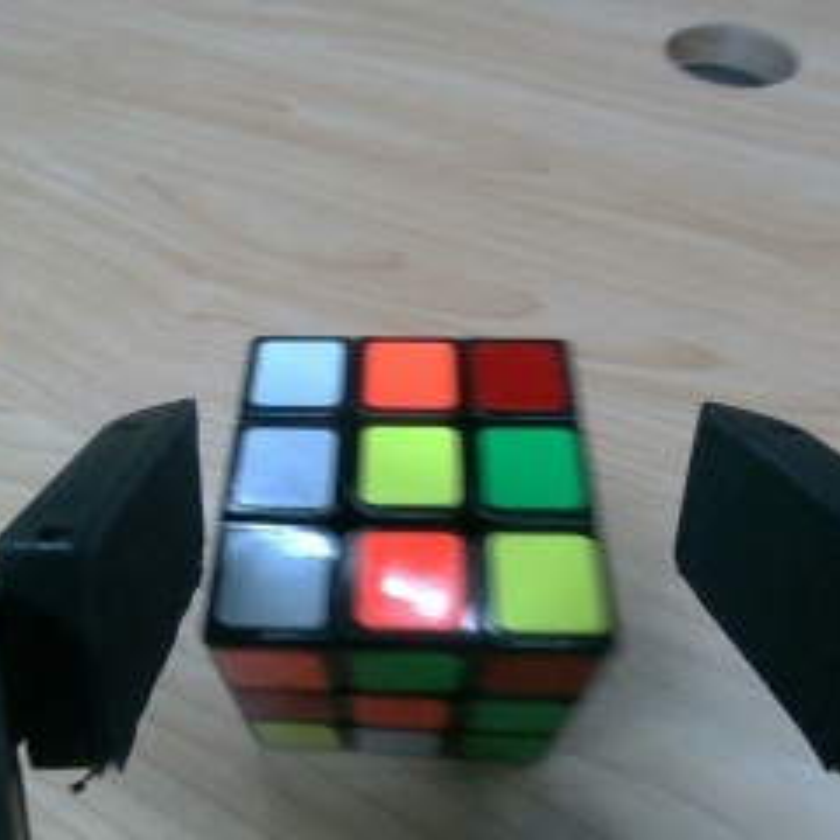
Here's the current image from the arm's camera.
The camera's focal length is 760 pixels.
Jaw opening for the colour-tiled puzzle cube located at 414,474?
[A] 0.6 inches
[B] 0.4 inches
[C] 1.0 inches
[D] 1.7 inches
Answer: [D]
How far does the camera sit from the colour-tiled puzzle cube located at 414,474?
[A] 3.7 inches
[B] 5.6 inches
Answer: [A]
